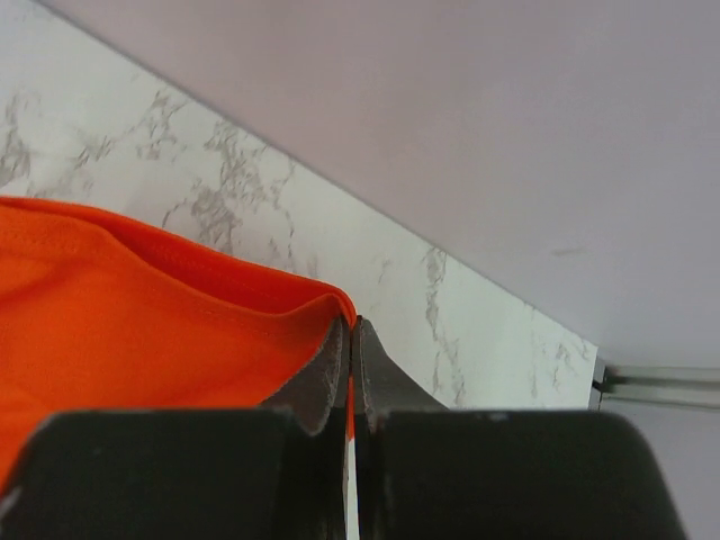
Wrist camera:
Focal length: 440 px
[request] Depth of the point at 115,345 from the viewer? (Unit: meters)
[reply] About 0.221 meters.
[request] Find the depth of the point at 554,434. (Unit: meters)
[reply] Roughly 0.032 meters.
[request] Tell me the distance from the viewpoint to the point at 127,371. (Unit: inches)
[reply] The depth is 8.7 inches.
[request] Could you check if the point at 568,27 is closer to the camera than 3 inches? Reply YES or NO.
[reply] NO.
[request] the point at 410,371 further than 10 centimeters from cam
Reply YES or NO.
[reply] YES.
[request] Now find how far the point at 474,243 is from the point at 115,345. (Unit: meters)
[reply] Around 0.230 meters.
